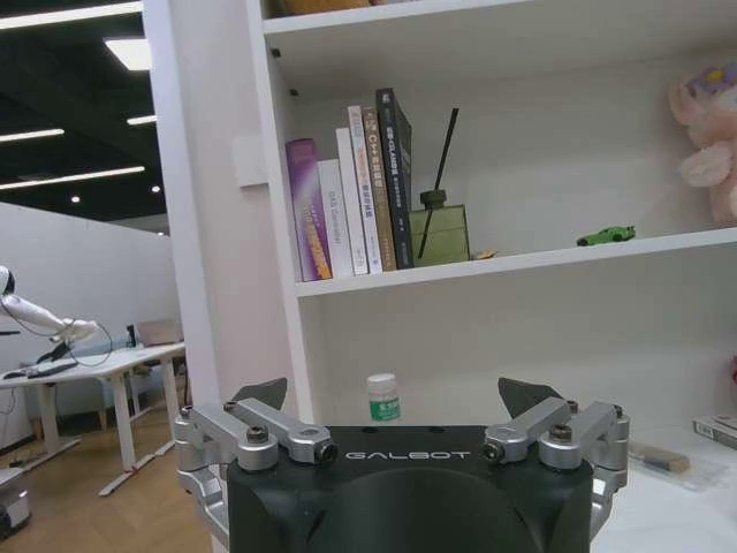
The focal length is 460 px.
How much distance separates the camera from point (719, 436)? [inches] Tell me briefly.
Relative to the camera, point (719, 436) sits at a depth of 28.9 inches.

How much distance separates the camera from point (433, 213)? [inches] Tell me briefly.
Relative to the camera, point (433, 213) sits at a depth of 27.6 inches.

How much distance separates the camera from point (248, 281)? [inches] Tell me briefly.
Relative to the camera, point (248, 281) sits at a depth of 33.2 inches.

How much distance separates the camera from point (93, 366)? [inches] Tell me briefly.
Relative to the camera, point (93, 366) sits at a depth of 116.4 inches.

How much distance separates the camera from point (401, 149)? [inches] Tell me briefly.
Relative to the camera, point (401, 149) sits at a depth of 25.8 inches.

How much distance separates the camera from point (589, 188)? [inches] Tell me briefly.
Relative to the camera, point (589, 188) sits at a depth of 32.3 inches.

